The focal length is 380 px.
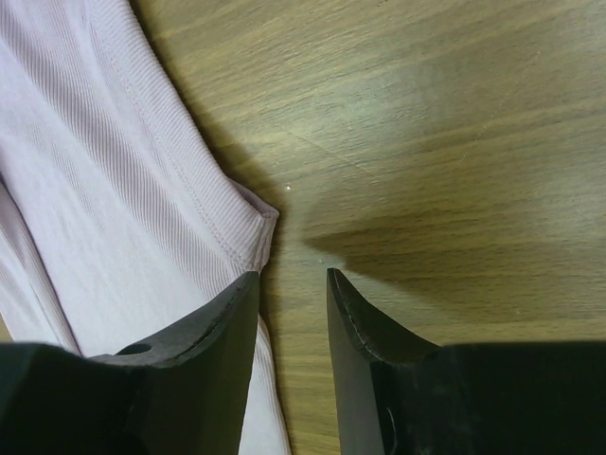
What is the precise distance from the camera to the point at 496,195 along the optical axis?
0.398 feet

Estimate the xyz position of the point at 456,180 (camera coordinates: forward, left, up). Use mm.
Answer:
(125, -51, 17)

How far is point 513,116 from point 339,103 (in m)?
0.056

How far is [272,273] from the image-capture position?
0.177 m

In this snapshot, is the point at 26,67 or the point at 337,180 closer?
the point at 337,180

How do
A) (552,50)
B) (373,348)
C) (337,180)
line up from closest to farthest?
(373,348)
(552,50)
(337,180)

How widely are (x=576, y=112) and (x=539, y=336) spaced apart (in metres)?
0.076

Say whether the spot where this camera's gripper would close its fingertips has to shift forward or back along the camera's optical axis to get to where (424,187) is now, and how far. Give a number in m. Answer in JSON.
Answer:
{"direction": "back", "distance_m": 0.019}

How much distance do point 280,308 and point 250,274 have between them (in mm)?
51

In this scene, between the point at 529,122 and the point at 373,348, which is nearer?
the point at 373,348

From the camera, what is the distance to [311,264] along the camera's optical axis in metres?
0.165

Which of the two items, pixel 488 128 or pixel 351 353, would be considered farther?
pixel 488 128

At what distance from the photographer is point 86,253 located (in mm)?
239

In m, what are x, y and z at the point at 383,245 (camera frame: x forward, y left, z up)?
(0.146, -0.030, -0.006)

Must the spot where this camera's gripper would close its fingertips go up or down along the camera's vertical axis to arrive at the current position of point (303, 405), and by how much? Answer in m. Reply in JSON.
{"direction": "down", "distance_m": 0.075}

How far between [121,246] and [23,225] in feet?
0.332

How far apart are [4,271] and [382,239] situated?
314 millimetres

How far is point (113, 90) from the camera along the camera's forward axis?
178 millimetres

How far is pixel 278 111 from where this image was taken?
0.474 ft

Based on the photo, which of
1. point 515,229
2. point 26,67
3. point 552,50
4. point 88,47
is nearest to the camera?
point 552,50

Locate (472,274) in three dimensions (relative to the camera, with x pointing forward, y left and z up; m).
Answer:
(0.134, -0.060, -0.016)

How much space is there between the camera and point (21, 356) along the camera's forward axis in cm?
3.3

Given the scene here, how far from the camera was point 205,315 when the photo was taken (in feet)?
0.315

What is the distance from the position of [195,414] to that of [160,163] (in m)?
0.140

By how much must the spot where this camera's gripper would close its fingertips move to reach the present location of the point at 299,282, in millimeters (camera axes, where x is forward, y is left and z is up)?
(22, -3, -5)

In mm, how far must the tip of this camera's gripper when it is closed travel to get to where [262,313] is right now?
49

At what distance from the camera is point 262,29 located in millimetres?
136
